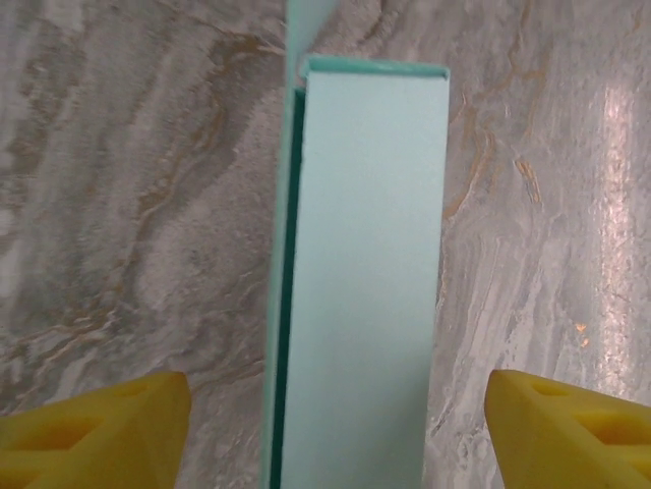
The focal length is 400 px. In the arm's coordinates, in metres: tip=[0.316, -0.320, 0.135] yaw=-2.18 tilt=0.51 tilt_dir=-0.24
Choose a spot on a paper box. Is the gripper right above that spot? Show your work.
Paper box: at (361, 276)
Where the gripper would land: (345, 379)
Error right in the picture ≈ 0.004 m
Error up in the picture ≈ 0.027 m
Picture right, in the arm's axes = (cos(yaw), sin(yaw)) = (cos(-2.18), sin(-2.18)) = (-0.572, -0.820)
Picture up, in the arm's axes = (-sin(yaw), cos(yaw)) = (0.820, -0.572)
Move = error right × picture right + error up × picture up = 0.004 × (-0.572, -0.820) + 0.027 × (0.820, -0.572) = (0.020, -0.019) m
Goal = tip + move = (0.316, -0.320) + (0.020, -0.019) = (0.336, -0.339) m
Length of the move = √(0.020² + (-0.019)²) = 0.028 m
Lined up (within 0.02 m)? 0.028 ≥ 0.02, so no
